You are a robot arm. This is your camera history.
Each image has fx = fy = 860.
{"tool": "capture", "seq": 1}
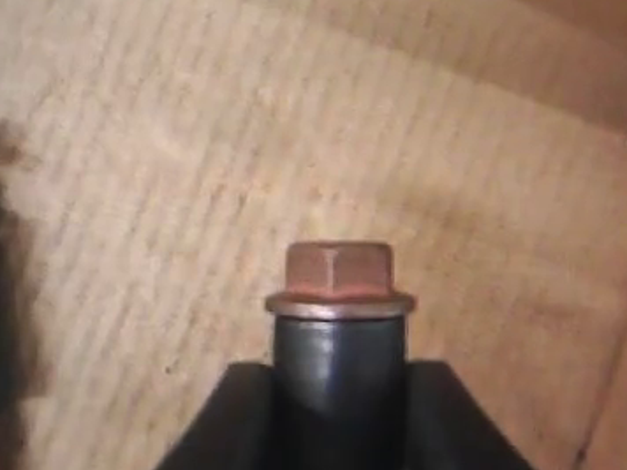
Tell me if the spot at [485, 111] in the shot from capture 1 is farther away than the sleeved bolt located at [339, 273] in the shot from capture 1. Yes
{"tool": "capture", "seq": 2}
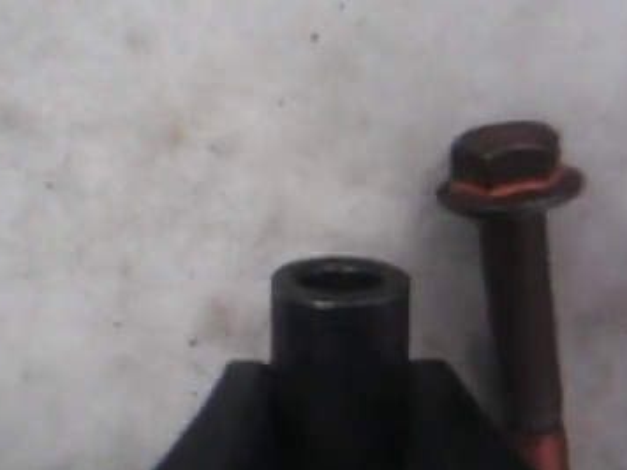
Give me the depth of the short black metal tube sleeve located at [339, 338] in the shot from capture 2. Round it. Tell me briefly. Looks like 10cm.
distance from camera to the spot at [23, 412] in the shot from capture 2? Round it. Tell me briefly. Roughly 14cm.
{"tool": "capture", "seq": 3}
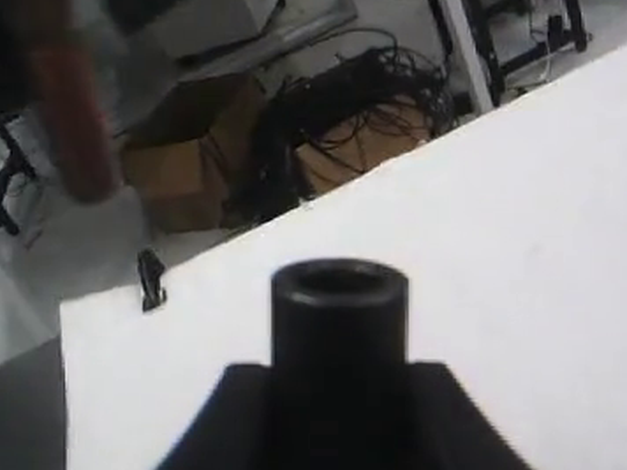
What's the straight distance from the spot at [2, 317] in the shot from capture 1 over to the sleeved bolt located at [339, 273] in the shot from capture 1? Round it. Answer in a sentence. I'd say 8cm.
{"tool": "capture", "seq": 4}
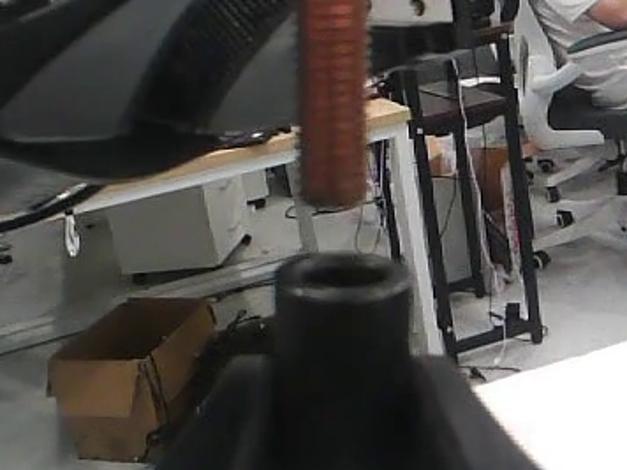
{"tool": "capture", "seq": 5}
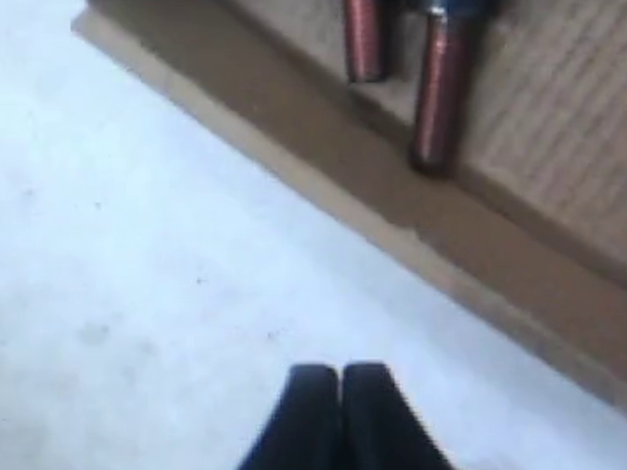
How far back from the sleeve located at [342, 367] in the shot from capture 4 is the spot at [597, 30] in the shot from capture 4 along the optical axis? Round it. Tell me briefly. Close to 210cm.
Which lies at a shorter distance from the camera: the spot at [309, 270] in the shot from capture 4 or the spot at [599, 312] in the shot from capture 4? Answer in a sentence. The spot at [309, 270] in the shot from capture 4 is closer.
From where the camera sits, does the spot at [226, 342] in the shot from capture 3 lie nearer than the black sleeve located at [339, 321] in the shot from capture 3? No
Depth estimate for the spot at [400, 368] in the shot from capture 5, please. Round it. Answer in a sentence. It's roughly 21cm from the lens.
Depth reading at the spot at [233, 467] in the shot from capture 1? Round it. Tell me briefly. Maybe 9cm.
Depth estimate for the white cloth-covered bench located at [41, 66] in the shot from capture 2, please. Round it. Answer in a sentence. The camera is 13cm from the white cloth-covered bench located at [41, 66] in the shot from capture 2.
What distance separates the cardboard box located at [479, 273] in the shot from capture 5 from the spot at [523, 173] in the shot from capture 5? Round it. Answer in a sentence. It comes to 4cm.
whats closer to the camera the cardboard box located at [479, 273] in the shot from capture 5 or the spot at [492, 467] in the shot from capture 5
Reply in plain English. The cardboard box located at [479, 273] in the shot from capture 5, I think.
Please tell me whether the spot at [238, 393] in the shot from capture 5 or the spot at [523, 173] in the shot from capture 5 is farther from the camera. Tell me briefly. The spot at [238, 393] in the shot from capture 5.
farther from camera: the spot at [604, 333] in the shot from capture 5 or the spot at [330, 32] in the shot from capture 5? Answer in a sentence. The spot at [330, 32] in the shot from capture 5, it's more distant.
